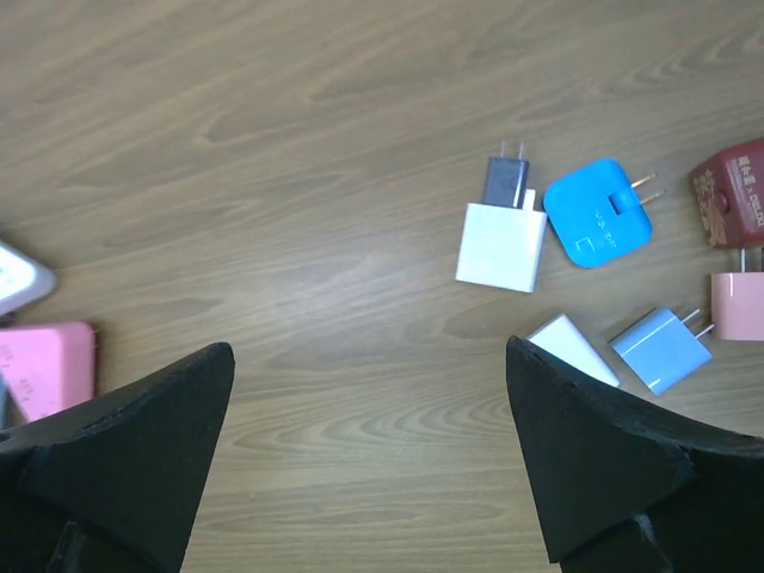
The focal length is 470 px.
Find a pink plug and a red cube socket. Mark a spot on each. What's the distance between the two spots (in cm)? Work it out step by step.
Pink plug: at (45, 358), depth: about 43.0 cm
Red cube socket: at (728, 182), depth: about 26.2 cm
Difference in the image plane: about 52.0 cm
Depth difference = 43.0 - 26.2 = 16.8 cm
Straight-line distance = sqrt(difference in the image plane^2 + depth difference^2) = sqrt(52.0^2 + 16.8^2) = 54.6 cm
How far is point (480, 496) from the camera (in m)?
0.360
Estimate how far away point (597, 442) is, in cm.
8.5
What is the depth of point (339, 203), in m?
0.390
